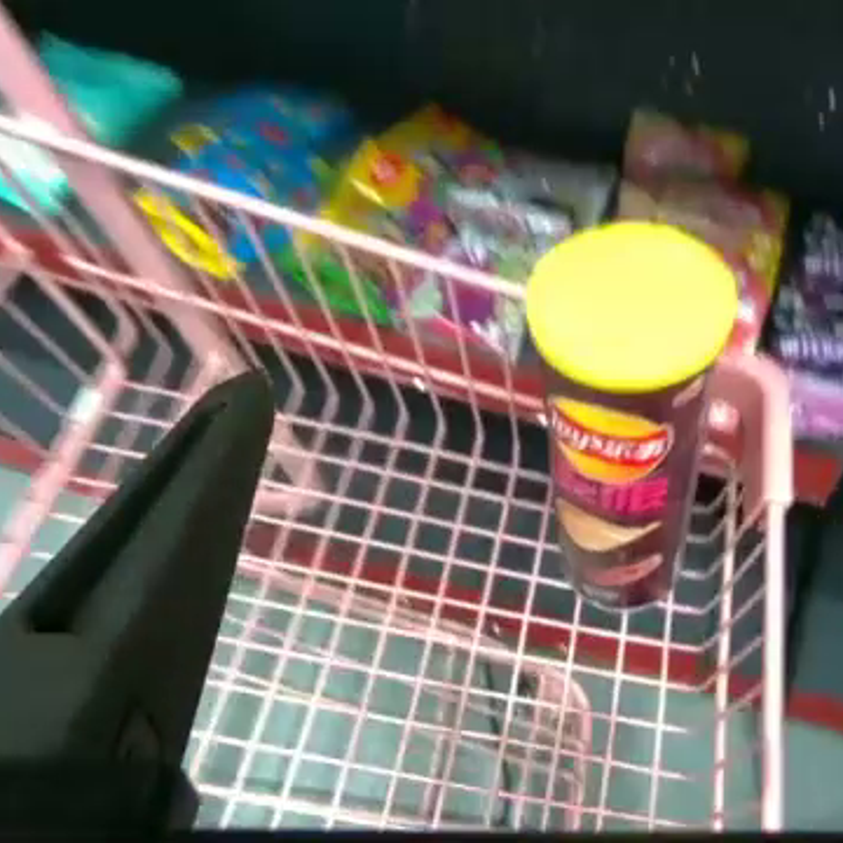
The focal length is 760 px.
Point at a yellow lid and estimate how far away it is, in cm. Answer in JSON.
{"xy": [628, 284], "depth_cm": 27.6}
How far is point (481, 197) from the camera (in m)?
0.69
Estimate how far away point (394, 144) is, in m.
0.72
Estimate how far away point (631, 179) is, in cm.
73.3
